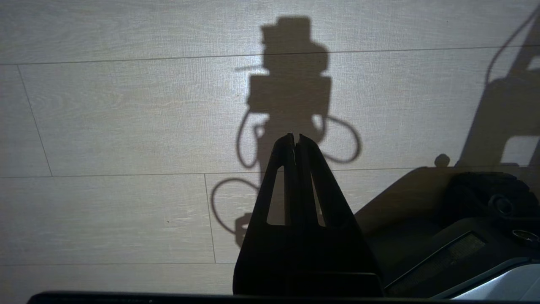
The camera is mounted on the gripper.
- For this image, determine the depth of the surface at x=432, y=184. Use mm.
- The depth is 485 millimetres.
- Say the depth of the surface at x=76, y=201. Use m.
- About 0.518 metres from the camera.
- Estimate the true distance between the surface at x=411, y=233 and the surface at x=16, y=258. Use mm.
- It's about 778 millimetres.
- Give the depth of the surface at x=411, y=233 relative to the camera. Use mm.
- I'd estimate 458 millimetres.
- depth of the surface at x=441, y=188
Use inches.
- Looks like 19.2 inches.
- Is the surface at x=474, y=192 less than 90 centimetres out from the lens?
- yes
